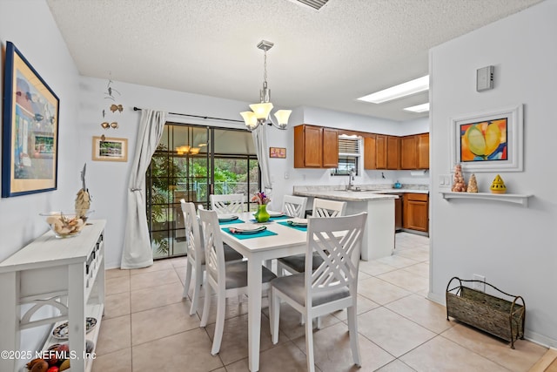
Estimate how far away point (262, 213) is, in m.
2.60
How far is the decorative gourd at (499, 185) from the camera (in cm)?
215.4
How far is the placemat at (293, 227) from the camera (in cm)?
238.0
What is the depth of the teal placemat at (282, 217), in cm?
287.7
